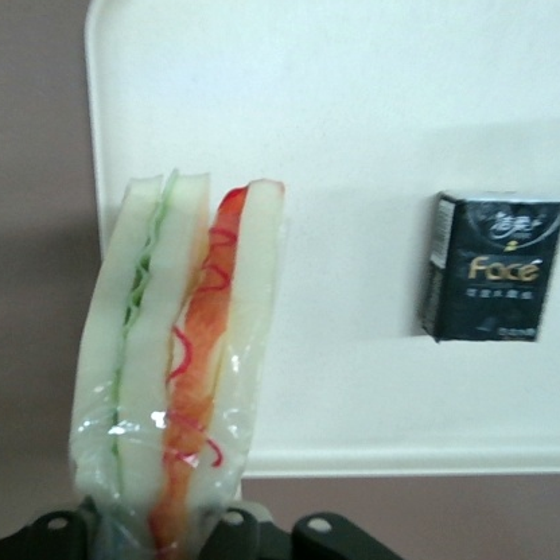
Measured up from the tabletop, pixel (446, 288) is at 26 mm.
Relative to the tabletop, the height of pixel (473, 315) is 29 mm.
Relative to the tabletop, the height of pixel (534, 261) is 28 mm.
